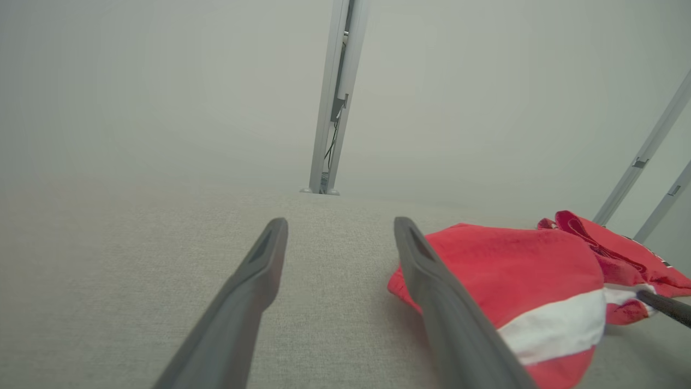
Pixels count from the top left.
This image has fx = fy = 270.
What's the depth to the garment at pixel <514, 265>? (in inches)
Approximately 9.7 in
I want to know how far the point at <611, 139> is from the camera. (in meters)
Approximately 0.817 m
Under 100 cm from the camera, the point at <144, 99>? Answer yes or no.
Yes
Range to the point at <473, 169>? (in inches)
Approximately 32.1 in
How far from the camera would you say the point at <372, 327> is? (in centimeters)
Approximately 22.4 cm
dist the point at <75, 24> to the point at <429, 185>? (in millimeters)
Approximately 923 mm
